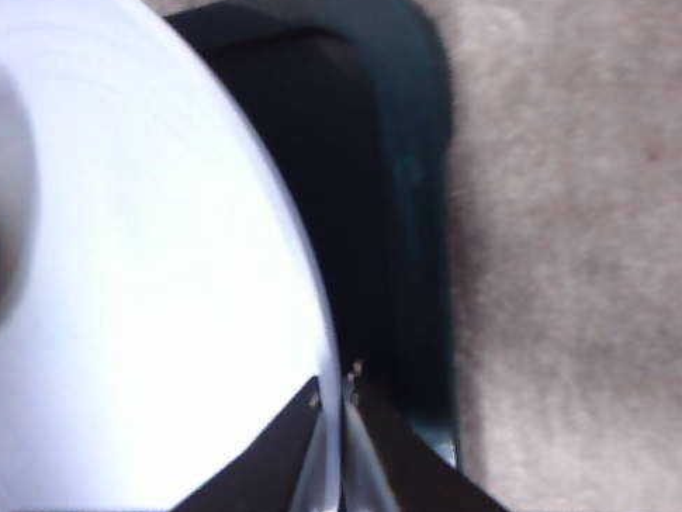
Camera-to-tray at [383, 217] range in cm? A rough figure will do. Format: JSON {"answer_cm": 13}
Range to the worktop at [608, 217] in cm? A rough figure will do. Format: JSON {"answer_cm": 12}
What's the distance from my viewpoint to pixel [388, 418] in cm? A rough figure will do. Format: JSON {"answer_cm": 11}
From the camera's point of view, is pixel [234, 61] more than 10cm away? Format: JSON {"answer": true}
